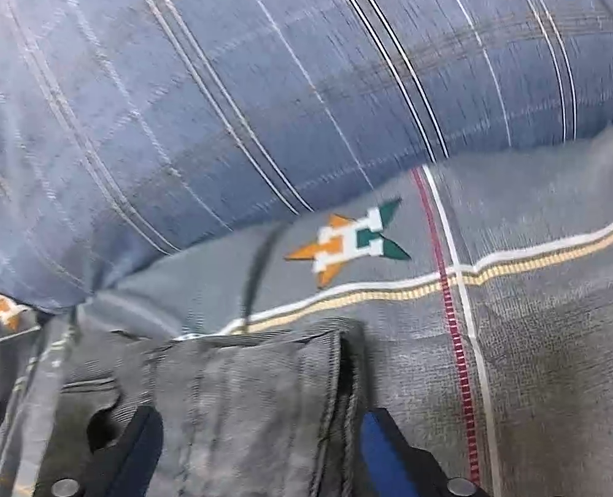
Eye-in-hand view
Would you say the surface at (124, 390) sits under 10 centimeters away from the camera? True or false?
false
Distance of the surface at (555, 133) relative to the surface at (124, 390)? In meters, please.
0.430
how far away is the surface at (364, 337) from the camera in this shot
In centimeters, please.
22.1
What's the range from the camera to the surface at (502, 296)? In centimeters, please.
20.1
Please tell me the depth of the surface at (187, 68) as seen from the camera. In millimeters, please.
307
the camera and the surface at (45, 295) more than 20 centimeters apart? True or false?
true
